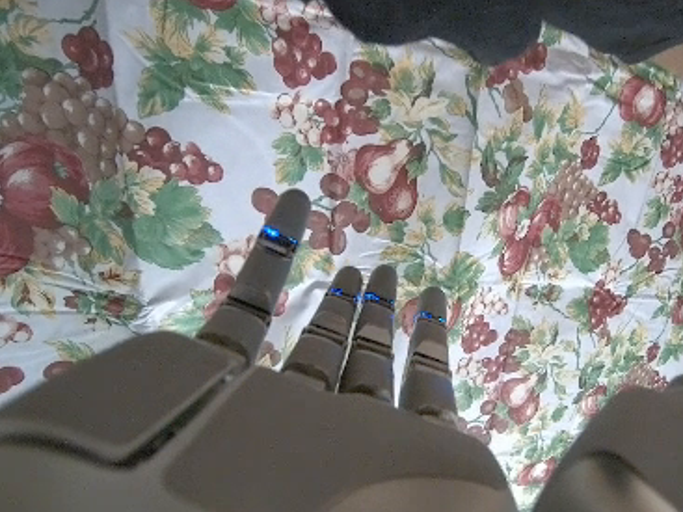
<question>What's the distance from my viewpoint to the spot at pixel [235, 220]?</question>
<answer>47.0 cm.</answer>
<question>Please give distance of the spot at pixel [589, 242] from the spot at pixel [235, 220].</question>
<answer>50.3 cm.</answer>
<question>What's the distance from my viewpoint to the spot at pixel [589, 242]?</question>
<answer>58.2 cm.</answer>
